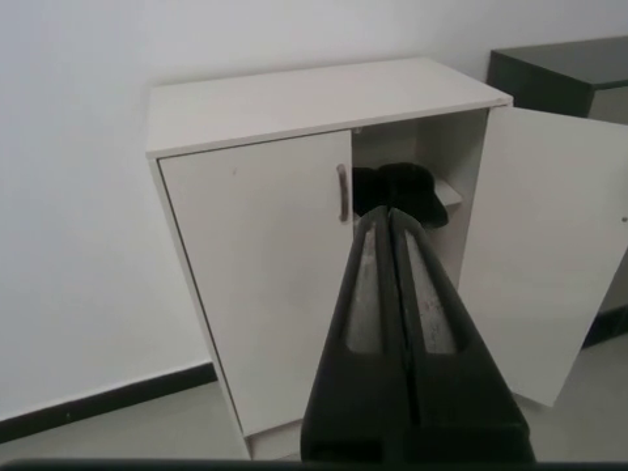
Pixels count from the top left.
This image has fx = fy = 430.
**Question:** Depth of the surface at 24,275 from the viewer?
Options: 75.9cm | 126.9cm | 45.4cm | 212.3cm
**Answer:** 75.9cm

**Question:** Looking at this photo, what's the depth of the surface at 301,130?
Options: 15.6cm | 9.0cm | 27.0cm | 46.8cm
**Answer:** 46.8cm

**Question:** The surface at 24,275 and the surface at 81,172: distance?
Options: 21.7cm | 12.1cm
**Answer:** 21.7cm

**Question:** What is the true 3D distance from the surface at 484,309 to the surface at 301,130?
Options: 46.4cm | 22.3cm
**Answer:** 46.4cm

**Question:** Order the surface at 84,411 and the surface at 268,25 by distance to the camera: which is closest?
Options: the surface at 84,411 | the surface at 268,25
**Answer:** the surface at 268,25

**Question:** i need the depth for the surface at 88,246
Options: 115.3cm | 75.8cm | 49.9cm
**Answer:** 75.8cm

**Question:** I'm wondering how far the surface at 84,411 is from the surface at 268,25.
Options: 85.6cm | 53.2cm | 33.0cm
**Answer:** 85.6cm

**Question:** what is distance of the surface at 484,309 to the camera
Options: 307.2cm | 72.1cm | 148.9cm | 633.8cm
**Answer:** 72.1cm

